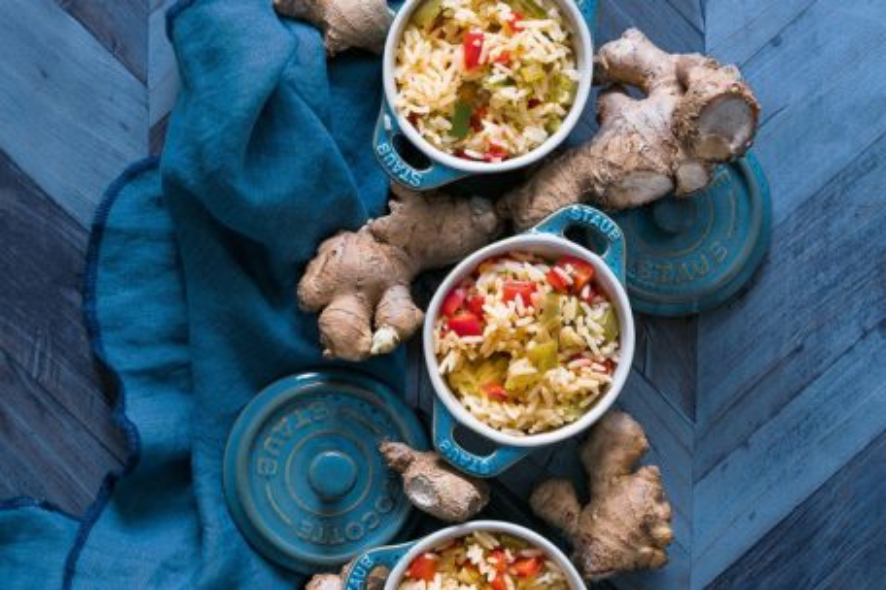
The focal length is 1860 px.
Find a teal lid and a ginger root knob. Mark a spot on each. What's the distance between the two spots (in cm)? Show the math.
Teal lid: at (319, 468), depth ≈ 93.4 cm
Ginger root knob: at (646, 132), depth ≈ 87.9 cm
Offset across the image ≈ 22.7 cm
Depth offset = 93.4 − 87.9 = 5.5 cm
Straight-line distance = √(offset across the image² + depth offset²) = √(22.7² + 5.5²) = 23.4 cm
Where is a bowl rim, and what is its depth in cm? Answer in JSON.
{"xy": [546, 251], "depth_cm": 88.9}
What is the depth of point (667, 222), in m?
0.939
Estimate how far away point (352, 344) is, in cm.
88.6
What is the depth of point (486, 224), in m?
0.908
